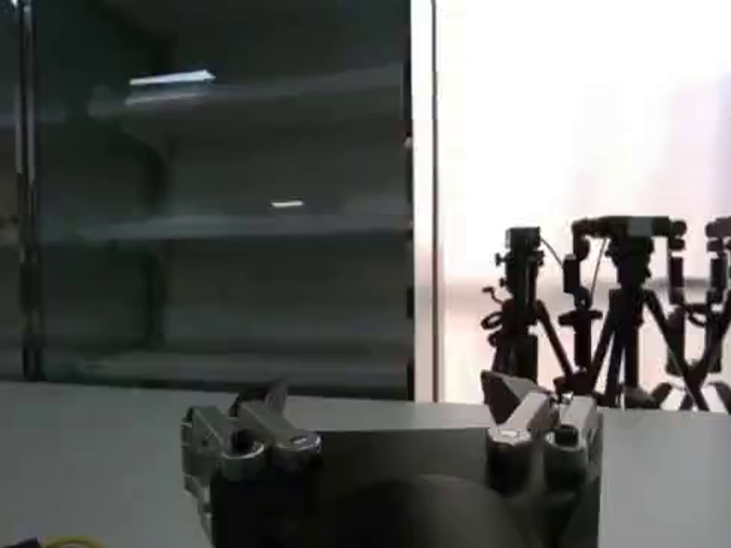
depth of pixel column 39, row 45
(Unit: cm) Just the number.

126.1

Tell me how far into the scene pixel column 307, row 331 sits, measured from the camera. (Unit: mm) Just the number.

1550

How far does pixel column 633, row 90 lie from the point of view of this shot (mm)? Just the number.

1531

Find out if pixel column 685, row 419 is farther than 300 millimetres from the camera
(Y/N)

Y

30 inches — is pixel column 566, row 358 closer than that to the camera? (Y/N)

N

